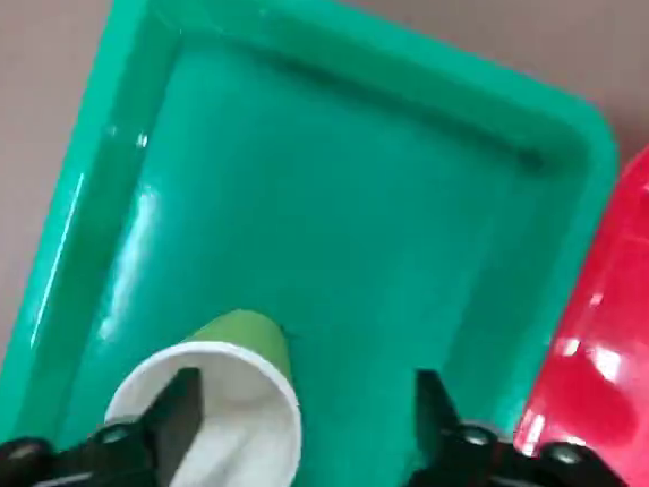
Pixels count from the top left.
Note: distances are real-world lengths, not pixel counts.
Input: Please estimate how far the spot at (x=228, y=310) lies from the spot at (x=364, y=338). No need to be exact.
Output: ~8 centimetres
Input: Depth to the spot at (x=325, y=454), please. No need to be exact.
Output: ~27 centimetres
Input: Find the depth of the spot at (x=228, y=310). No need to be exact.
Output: ~26 centimetres
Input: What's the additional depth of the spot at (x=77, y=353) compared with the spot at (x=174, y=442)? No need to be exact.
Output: ~13 centimetres
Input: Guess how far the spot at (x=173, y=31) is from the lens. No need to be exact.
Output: ~23 centimetres
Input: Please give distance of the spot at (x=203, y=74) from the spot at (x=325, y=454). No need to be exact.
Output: ~23 centimetres
